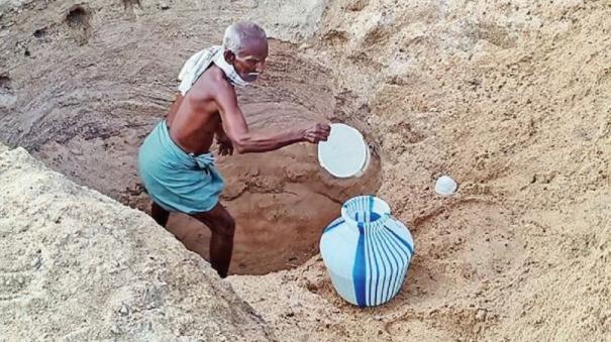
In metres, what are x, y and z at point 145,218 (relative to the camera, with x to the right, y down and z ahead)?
(-0.49, 0.15, 2.60)

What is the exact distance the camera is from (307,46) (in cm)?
410

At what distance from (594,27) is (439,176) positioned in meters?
0.92

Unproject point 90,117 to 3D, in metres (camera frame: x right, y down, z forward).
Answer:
(-1.06, -0.26, 4.18)

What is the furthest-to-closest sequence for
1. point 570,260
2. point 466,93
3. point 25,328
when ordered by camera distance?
point 466,93
point 570,260
point 25,328

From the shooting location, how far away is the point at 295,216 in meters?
4.15

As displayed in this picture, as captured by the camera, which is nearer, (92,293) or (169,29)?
(92,293)

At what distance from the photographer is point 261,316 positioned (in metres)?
2.64

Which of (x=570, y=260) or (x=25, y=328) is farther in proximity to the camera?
(x=570, y=260)

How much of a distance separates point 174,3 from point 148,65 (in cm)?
33

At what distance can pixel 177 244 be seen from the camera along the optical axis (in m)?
2.51

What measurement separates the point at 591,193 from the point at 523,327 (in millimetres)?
674

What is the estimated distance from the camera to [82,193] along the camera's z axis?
264 cm

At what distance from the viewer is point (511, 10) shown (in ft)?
12.6

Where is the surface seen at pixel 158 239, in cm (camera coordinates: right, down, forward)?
(-43, 20, 249)

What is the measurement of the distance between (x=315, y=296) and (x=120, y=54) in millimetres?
1746

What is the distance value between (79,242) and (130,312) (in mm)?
293

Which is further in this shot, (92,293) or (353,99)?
(353,99)

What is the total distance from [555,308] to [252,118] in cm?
211

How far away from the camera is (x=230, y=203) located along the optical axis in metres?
4.23

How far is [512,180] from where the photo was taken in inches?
132

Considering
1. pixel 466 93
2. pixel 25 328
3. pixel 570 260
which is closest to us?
pixel 25 328

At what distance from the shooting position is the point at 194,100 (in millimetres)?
3182
